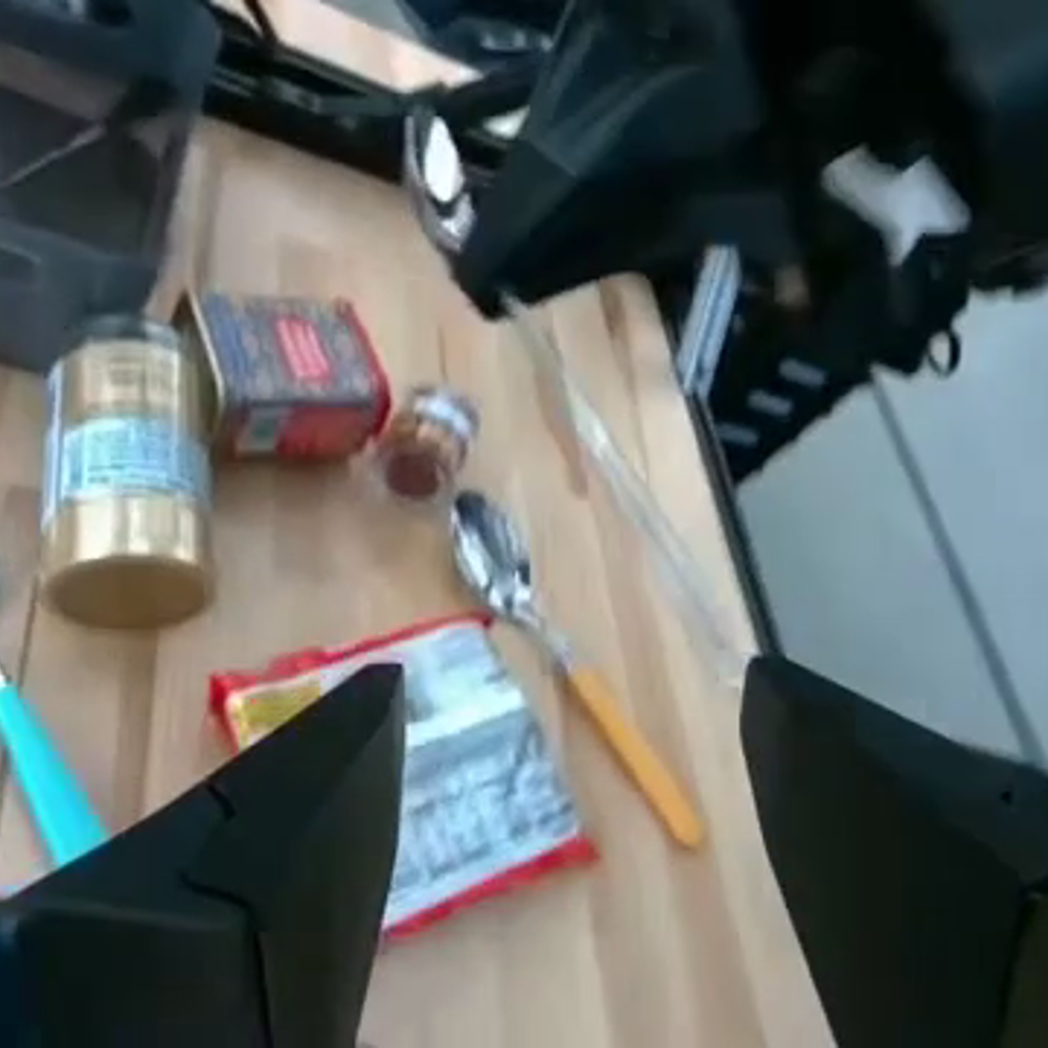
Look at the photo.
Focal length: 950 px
- The gold-lidded jar length? Give it in cm. A rough figure will do.
= 12
- Wider than 10 cm? I mean the gold-lidded jar.
= No.
- What's farther from the viewpoint: the small red box or the gold-lidded jar?
= small red box
